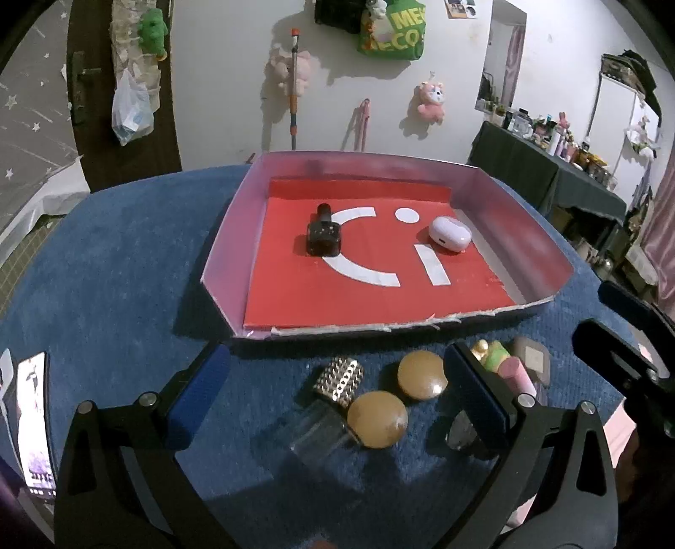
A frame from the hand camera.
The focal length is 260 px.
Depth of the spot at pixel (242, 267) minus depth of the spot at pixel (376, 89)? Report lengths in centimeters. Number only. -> -93
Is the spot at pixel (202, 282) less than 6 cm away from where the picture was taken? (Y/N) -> N
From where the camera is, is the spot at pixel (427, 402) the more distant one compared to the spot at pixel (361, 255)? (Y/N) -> N
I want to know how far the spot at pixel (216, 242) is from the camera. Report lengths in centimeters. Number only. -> 16
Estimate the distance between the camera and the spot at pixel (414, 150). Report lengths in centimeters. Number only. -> 141
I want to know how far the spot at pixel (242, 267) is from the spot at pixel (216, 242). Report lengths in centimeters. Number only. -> 5
